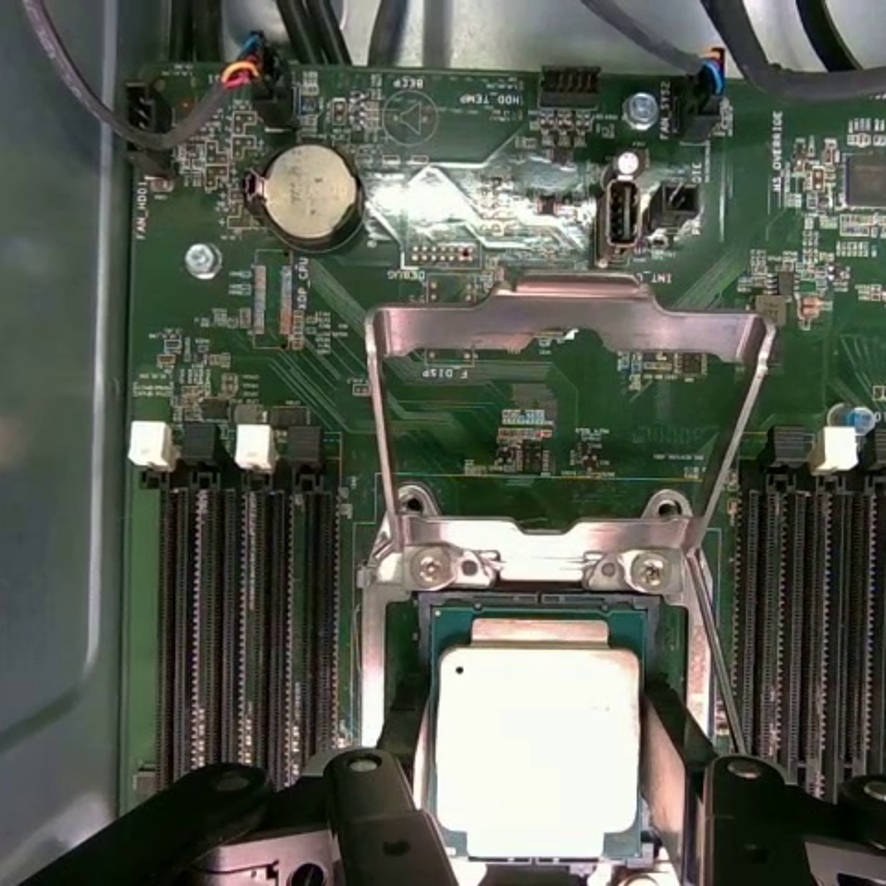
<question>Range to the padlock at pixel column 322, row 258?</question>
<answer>Not visible.</answer>
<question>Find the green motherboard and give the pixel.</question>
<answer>column 648, row 395</answer>
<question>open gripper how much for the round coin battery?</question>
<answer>2.2 centimetres.</answer>
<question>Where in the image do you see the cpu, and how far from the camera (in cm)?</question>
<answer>column 532, row 754, 15.4 centimetres</answer>
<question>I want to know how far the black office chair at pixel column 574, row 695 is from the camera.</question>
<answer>Black office chair not found.</answer>
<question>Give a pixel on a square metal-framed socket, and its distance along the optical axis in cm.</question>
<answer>column 528, row 556, 15.7 centimetres</answer>
